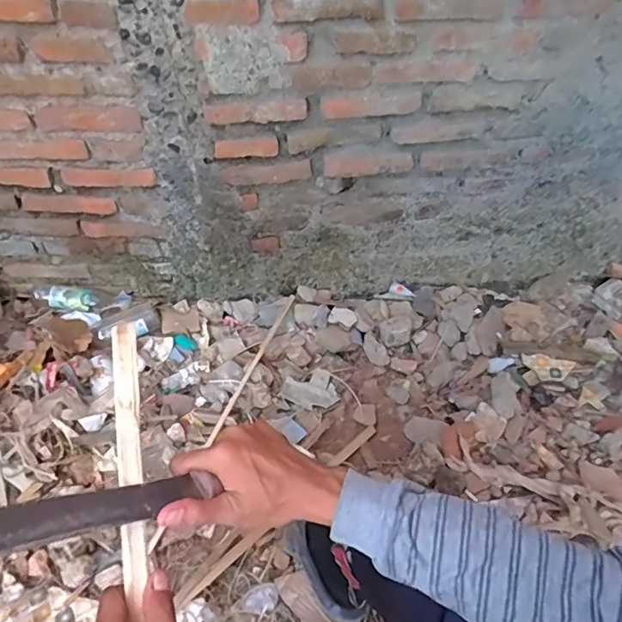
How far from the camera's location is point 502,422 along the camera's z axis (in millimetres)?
1188

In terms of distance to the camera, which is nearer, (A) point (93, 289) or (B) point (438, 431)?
(B) point (438, 431)

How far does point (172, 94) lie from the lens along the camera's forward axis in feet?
3.461

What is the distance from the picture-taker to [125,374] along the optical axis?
0.444 metres

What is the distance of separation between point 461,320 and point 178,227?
80.0cm

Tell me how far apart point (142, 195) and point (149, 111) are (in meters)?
0.206

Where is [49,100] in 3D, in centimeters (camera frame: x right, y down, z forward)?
(-54.4, -43.9, 105.4)

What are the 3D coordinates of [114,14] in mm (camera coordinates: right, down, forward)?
(-367, -555, 946)

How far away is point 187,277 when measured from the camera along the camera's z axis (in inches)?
53.33

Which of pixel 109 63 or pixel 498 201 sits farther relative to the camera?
pixel 498 201

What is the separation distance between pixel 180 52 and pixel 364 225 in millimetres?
607

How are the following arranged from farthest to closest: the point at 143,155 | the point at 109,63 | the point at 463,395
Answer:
the point at 463,395, the point at 143,155, the point at 109,63

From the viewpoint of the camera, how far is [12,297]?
1.384m

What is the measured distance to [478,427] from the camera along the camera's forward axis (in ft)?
3.882

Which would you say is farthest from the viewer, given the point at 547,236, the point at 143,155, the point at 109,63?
the point at 547,236

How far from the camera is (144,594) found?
0.373m

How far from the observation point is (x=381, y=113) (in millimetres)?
1151

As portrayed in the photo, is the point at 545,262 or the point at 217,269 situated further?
the point at 545,262

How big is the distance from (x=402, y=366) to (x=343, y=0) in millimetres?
849

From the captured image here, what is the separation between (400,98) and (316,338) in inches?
24.48

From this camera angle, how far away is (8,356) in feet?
4.012

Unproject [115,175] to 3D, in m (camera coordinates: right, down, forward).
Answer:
(-0.451, -0.312, 1.167)

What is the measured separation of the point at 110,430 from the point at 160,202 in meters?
0.537
